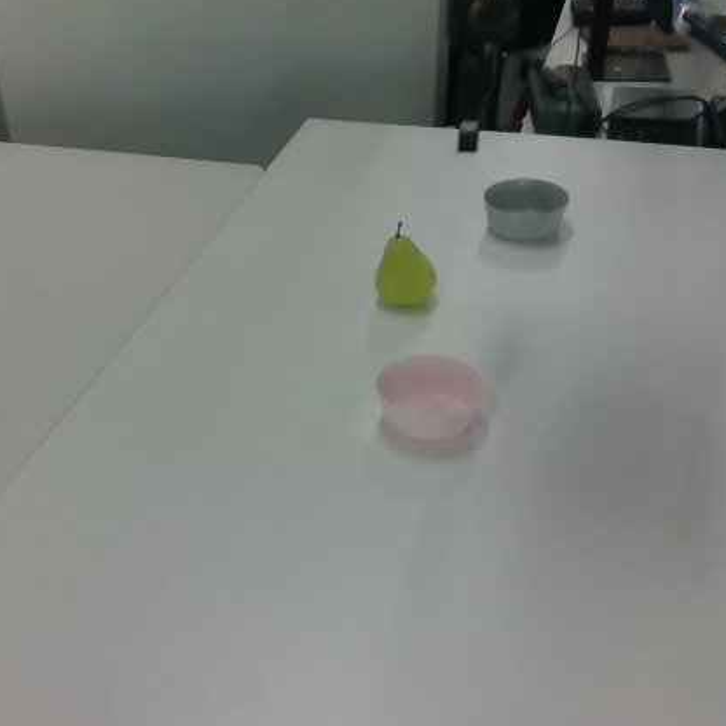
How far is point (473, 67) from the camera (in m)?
1.10
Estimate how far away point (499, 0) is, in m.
1.09
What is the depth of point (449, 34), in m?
1.14
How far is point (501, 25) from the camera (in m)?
1.11
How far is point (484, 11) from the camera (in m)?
1.10
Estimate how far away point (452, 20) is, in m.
1.12
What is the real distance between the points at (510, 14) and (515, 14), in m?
0.01
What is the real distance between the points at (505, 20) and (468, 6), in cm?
4.1
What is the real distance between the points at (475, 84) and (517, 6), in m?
0.10
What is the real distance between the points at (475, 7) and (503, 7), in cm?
2.8
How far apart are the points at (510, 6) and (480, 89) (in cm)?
9.0
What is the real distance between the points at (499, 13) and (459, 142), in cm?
13.6
